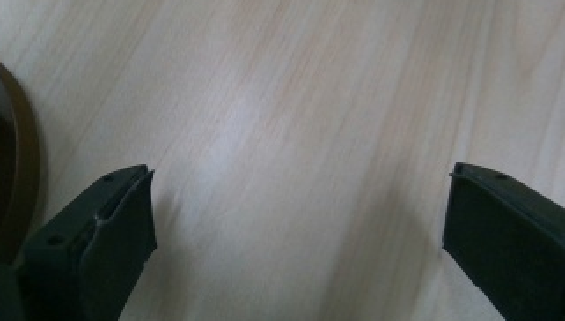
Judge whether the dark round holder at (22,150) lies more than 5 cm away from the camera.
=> yes
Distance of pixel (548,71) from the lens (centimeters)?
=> 13.2
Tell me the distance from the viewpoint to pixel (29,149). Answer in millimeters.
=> 106
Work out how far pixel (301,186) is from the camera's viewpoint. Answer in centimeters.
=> 11.6
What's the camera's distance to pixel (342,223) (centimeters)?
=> 11.3
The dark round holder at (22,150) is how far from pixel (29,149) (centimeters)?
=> 0.4
